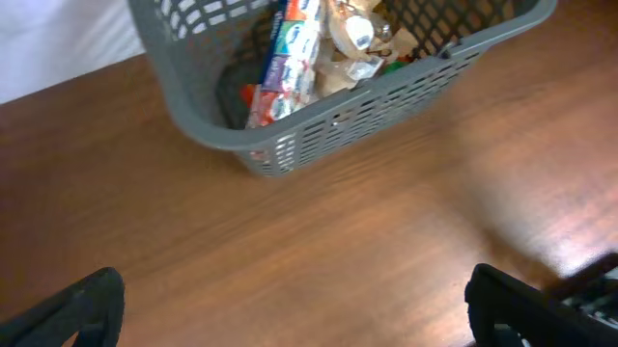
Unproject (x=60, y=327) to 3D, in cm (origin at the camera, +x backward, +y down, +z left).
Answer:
(-6.5, 3.2, 5.2)

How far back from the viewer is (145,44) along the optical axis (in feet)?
0.989

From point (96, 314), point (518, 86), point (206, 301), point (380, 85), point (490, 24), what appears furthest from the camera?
point (518, 86)

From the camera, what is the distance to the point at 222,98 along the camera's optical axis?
22.27 inches

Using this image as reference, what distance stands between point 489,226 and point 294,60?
426 millimetres

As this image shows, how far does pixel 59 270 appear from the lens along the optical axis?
49.7 cm

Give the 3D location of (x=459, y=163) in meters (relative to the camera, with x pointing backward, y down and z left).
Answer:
(-0.571, -0.020, -0.273)

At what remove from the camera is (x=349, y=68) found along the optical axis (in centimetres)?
48.5

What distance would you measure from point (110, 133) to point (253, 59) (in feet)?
0.972

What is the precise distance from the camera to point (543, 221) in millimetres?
543

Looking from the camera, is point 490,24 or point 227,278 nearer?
point 490,24

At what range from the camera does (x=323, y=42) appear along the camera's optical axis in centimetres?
49.0

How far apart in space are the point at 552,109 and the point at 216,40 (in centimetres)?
64.6

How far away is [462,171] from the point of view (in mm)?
567

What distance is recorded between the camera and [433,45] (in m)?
0.528

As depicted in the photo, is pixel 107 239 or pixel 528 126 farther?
pixel 528 126

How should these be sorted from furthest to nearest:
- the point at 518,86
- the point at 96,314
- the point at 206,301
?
1. the point at 518,86
2. the point at 206,301
3. the point at 96,314

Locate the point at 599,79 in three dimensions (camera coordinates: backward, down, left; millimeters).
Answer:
(-636, -194, -592)

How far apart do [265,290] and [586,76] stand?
0.760 m

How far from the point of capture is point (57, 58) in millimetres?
553

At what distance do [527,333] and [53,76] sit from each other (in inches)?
30.18

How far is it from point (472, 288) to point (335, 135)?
35.7 centimetres

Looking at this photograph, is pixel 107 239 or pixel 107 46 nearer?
pixel 107 239
